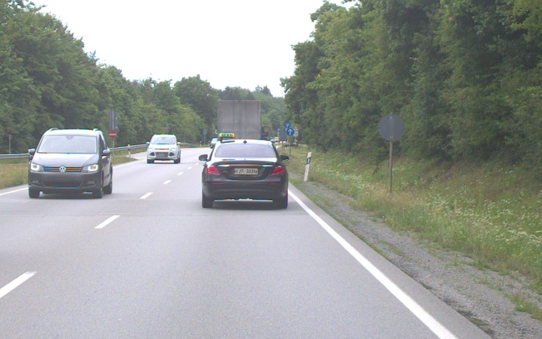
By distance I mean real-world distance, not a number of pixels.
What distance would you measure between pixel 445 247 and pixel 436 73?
102ft

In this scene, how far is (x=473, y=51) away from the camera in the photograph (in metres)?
38.1

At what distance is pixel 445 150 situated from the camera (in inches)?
1967

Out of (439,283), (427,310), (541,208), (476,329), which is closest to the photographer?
(476,329)

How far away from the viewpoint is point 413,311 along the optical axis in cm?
1315

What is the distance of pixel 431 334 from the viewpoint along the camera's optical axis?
11.6 m

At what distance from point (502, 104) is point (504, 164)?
5.28ft

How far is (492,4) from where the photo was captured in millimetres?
33977

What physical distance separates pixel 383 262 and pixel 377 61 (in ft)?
166

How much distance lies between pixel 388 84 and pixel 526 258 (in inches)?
1886

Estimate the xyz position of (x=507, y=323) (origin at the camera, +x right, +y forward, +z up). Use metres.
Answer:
(1.98, 12.58, -1.28)

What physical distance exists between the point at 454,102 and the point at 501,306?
116ft

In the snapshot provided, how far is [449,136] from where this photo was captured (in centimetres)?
4812

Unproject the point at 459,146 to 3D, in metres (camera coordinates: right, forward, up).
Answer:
(6.05, 48.27, 0.73)

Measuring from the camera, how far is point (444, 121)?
160ft

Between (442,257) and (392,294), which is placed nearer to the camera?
(392,294)

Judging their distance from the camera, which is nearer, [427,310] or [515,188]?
[427,310]

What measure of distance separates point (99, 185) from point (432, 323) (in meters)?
25.9

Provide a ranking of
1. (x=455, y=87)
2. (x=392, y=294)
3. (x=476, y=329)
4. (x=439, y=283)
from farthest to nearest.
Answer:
(x=455, y=87) > (x=439, y=283) > (x=392, y=294) > (x=476, y=329)

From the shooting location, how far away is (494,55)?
122 feet

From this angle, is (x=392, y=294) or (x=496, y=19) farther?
(x=496, y=19)

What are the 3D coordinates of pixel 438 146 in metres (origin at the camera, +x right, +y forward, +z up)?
(5.69, 50.91, 0.77)

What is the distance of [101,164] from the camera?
37.6 m
